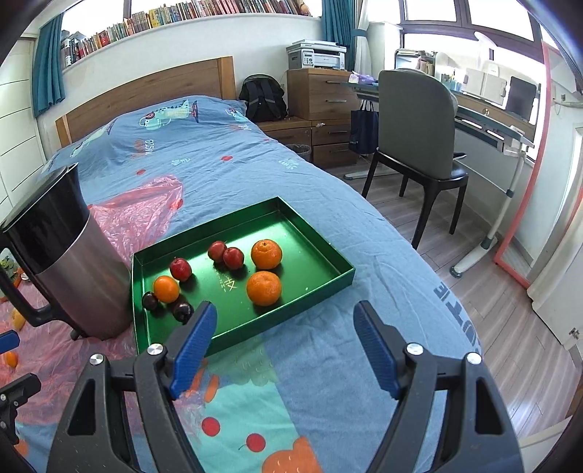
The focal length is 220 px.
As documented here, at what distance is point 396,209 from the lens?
4.278 ft

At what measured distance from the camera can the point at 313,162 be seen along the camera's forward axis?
5.581ft

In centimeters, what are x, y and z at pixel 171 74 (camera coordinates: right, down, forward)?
(-83.8, -126.4, 114.0)

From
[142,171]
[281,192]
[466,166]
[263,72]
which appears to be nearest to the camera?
[281,192]

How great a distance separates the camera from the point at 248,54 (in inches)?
50.69

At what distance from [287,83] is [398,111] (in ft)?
3.950

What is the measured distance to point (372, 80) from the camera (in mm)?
1067

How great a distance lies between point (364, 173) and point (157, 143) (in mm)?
1530

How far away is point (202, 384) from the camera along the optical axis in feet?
0.676

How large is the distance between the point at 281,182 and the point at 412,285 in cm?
38.2

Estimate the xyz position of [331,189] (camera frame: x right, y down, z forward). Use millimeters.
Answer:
(107, -127, 499)

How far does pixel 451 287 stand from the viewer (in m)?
0.829

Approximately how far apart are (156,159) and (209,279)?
30.92 inches

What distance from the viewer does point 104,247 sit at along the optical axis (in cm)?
23.4

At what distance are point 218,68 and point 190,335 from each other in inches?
73.16

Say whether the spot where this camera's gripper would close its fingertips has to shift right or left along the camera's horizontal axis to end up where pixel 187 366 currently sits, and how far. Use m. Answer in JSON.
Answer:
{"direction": "left", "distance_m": 0.040}

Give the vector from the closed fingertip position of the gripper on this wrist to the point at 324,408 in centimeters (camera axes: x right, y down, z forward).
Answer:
(3.9, 13.0, 5.2)

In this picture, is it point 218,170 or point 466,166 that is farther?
point 466,166

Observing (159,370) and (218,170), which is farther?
(218,170)

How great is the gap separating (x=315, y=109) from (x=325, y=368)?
1.677 meters

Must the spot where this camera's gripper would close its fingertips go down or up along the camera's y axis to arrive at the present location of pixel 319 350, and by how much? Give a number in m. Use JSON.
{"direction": "down", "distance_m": 0.084}

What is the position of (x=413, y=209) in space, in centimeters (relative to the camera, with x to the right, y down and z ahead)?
(85.6, -23.4, 130.5)

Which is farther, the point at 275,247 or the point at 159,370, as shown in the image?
the point at 275,247

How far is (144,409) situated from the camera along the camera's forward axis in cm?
4.2

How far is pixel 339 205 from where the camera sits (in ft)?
1.447

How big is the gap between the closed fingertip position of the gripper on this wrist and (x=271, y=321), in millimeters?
138

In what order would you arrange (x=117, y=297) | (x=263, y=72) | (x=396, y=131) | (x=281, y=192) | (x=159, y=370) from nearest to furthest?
(x=159, y=370), (x=117, y=297), (x=281, y=192), (x=396, y=131), (x=263, y=72)
